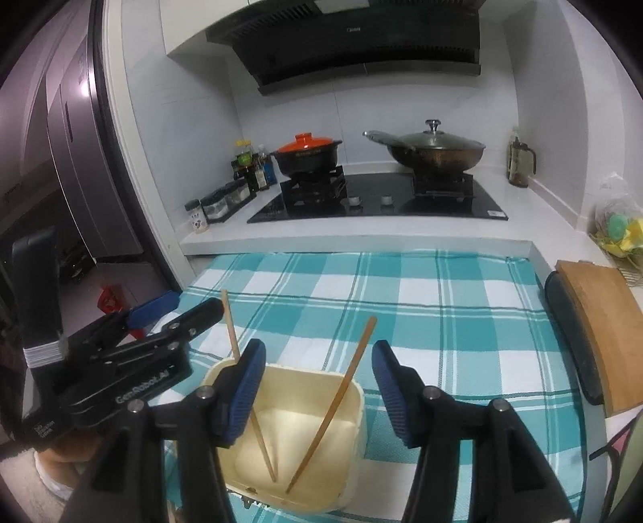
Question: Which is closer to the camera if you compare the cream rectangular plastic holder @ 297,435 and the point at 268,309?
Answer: cream rectangular plastic holder @ 297,435

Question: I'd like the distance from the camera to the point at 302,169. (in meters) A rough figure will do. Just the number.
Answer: 0.72

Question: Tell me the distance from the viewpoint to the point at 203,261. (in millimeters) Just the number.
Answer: 776

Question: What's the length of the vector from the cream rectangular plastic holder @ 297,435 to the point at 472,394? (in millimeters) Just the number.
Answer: 234

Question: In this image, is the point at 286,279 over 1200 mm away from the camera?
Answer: Nope

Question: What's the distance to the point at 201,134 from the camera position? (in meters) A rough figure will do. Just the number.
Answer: 0.76

